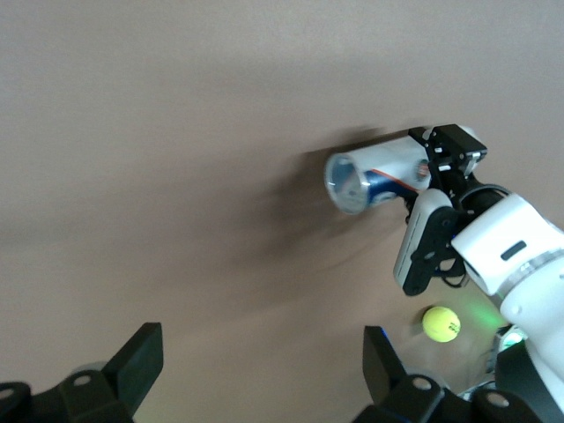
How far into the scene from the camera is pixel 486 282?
0.978ft

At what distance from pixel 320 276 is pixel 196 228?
213mm

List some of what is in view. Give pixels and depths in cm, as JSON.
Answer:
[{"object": "tennis can", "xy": [379, 172], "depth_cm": 38.2}]

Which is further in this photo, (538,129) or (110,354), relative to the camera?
(538,129)

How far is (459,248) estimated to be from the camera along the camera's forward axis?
0.305 m

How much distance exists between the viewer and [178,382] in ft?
1.622

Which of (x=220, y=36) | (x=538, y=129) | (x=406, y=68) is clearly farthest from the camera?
(x=538, y=129)

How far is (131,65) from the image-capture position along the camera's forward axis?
32.4 centimetres

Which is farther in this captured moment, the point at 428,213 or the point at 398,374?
the point at 428,213

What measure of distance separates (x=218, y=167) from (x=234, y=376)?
0.341m

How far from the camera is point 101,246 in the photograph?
37.7 cm

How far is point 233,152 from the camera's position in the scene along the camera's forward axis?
1.305 feet

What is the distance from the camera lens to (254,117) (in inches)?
15.44

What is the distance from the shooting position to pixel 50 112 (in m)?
0.312

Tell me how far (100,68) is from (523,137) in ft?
2.175

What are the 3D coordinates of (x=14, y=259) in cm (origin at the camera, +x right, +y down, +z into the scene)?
(-27.6, 4.5, 34.6)

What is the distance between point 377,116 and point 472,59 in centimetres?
17.7

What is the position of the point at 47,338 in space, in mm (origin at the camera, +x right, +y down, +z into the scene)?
(-274, 143, 391)
